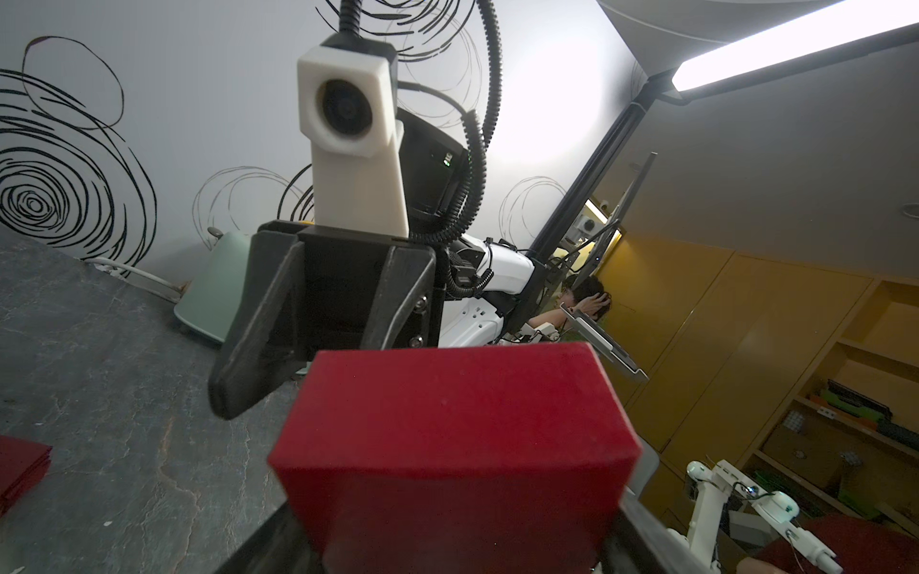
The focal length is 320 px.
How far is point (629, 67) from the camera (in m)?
0.74
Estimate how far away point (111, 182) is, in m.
0.53
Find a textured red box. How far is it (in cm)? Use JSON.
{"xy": [448, 459], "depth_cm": 7.3}
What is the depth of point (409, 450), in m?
0.07
